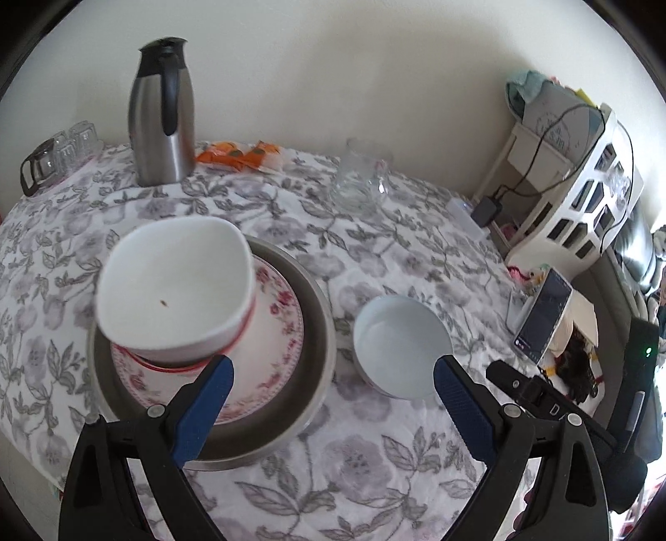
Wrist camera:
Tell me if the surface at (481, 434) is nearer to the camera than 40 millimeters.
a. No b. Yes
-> a. No
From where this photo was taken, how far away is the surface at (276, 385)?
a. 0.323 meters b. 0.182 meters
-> b. 0.182 meters
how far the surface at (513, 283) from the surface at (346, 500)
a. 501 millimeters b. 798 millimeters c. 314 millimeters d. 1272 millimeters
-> a. 501 millimeters
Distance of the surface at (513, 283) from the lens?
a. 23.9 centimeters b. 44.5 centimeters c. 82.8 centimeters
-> b. 44.5 centimeters
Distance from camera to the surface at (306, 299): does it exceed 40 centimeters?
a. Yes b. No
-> b. No
